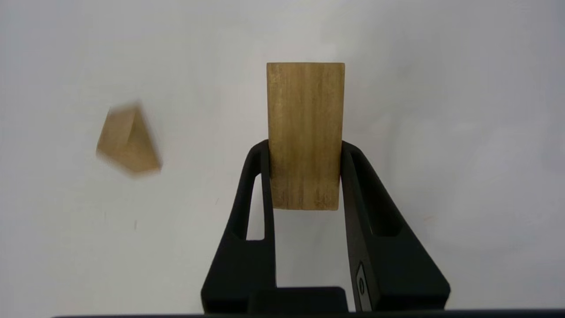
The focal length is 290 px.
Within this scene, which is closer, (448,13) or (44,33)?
(448,13)

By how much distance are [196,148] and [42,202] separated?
13.9 cm

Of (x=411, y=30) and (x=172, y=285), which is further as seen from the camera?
(x=172, y=285)

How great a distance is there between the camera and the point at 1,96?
0.202m

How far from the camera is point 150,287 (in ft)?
0.746

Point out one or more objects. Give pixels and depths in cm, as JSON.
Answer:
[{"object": "arched building blocks", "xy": [306, 132], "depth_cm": 10.9}]

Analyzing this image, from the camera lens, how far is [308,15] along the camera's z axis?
16.3 centimetres

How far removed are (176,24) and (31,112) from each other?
0.128 metres

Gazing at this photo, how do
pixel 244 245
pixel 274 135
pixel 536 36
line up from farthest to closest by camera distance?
pixel 536 36, pixel 274 135, pixel 244 245

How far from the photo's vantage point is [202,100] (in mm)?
184

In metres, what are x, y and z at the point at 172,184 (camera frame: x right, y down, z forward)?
(-0.081, 0.015, 0.202)

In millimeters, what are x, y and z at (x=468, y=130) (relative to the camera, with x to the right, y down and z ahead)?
(108, -19, 167)

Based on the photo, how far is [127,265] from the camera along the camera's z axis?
22.5 centimetres

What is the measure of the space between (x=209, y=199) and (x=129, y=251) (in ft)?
0.275

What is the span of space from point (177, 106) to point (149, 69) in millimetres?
29

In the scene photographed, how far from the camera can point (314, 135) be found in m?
0.109

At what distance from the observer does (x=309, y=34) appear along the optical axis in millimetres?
166

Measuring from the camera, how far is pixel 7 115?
0.205 metres
